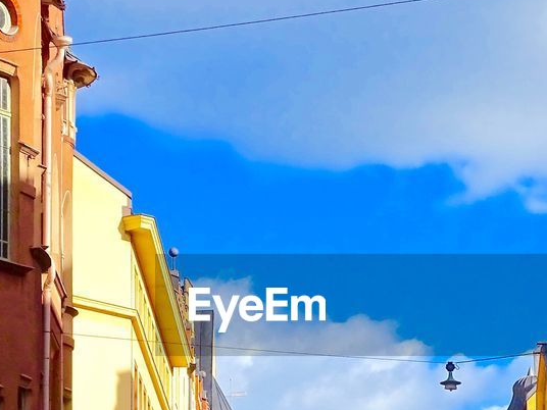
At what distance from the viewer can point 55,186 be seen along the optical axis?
36.6 metres

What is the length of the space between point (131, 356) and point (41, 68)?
62.4 feet

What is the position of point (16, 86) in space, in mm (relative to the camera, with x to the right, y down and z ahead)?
(-3734, -1726, 32123)

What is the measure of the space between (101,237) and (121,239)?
724mm

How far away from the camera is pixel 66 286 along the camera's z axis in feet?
126

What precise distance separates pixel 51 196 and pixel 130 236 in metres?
16.5

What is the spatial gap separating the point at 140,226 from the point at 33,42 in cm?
2009

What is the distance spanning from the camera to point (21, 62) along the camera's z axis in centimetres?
3199

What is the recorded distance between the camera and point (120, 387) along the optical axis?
51.9 meters

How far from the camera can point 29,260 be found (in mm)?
32111

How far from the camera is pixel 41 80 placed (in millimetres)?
34493

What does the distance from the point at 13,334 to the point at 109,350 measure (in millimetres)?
20374

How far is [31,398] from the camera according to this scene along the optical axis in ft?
105

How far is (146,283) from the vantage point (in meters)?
57.0

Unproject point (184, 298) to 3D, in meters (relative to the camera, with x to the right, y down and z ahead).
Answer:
(-3.10, 3.24, 76.09)

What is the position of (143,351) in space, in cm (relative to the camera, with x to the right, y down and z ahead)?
(-328, 369, 5513)

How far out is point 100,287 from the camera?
166 ft
